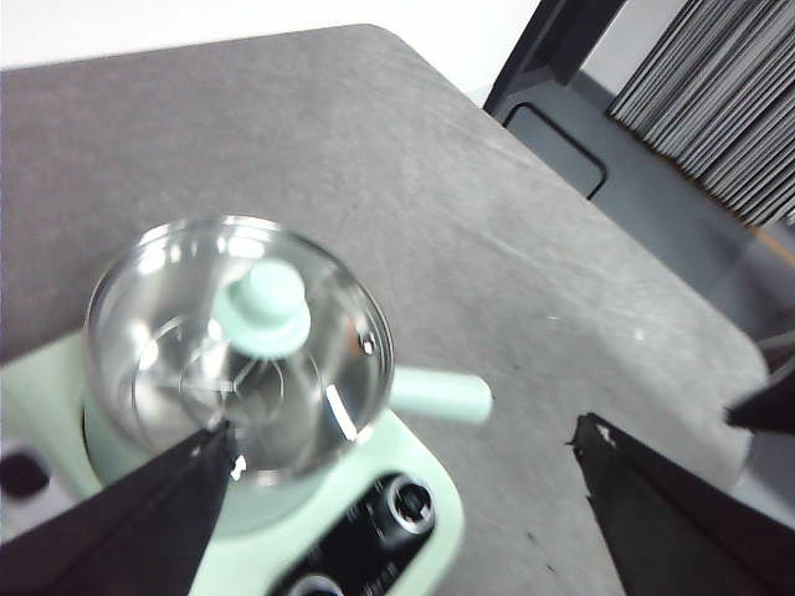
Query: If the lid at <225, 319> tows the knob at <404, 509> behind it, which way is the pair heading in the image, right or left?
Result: left
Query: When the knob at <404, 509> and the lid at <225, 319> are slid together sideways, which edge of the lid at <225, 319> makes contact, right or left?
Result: right
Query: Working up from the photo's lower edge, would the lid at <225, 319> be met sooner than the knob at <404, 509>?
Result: no
